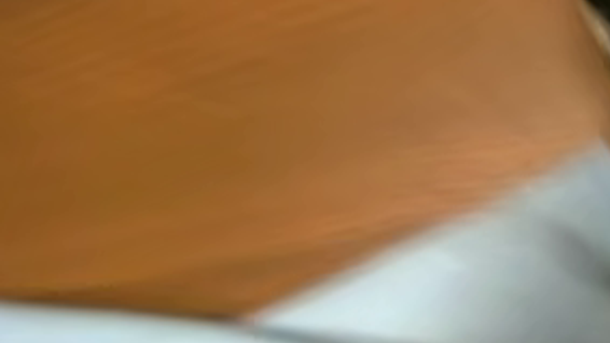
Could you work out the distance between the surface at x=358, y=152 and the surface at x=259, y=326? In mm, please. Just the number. 91
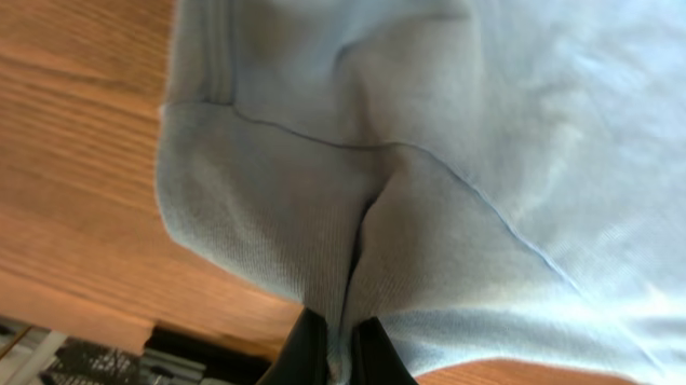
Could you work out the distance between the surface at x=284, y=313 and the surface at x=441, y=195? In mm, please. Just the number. 153
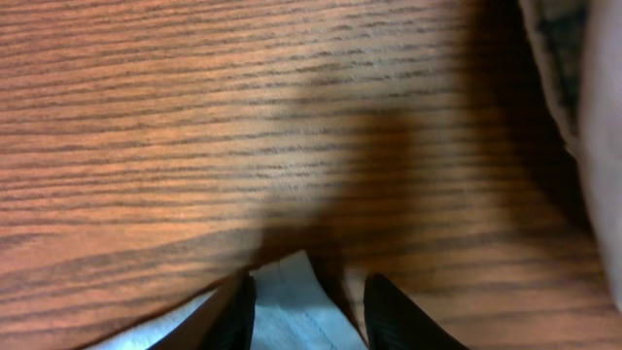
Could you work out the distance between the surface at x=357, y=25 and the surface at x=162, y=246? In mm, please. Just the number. 97
